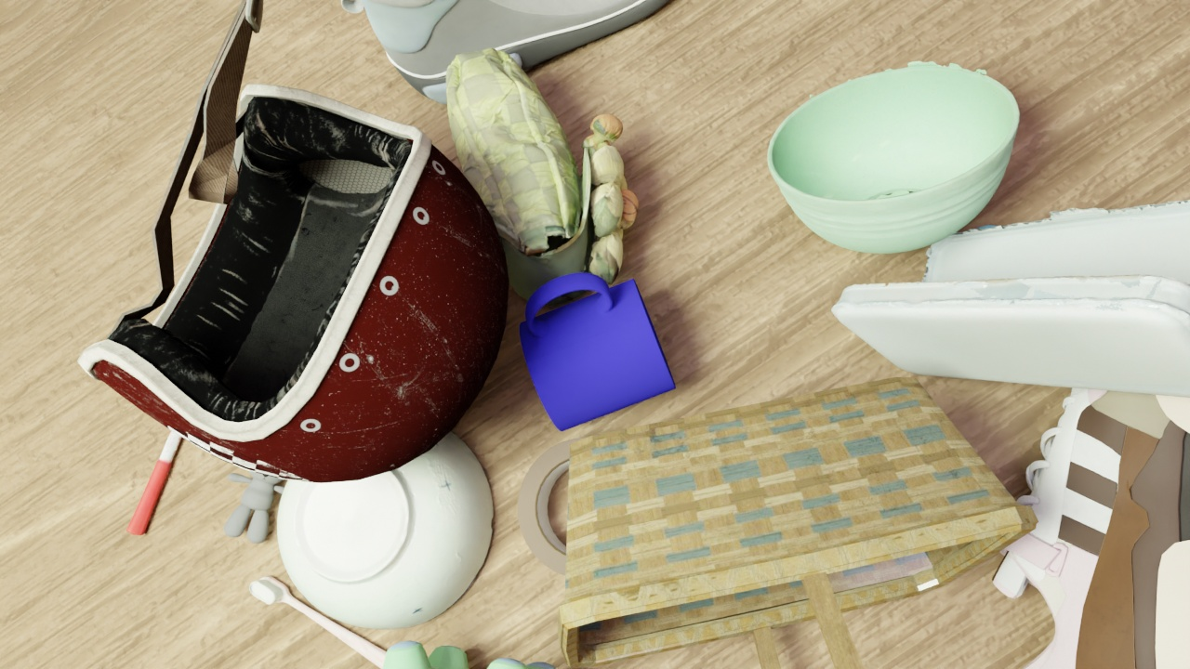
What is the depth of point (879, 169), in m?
0.523
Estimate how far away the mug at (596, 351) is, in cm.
57.1
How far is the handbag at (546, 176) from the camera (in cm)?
60.2
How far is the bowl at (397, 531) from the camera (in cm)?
59.0
